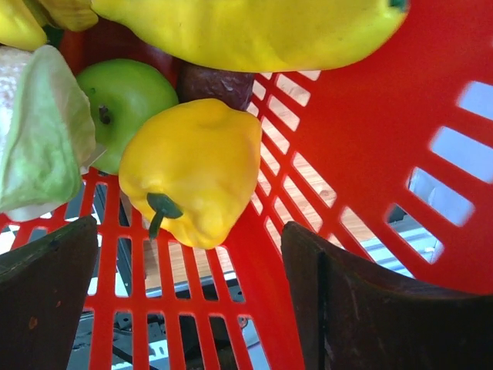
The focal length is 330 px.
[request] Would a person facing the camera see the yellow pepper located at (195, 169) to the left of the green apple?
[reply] yes
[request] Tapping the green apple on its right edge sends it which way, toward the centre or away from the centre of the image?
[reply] away from the centre
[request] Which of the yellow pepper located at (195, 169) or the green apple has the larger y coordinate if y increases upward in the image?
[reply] the green apple
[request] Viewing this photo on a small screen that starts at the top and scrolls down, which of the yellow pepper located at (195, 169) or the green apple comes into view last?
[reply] the yellow pepper
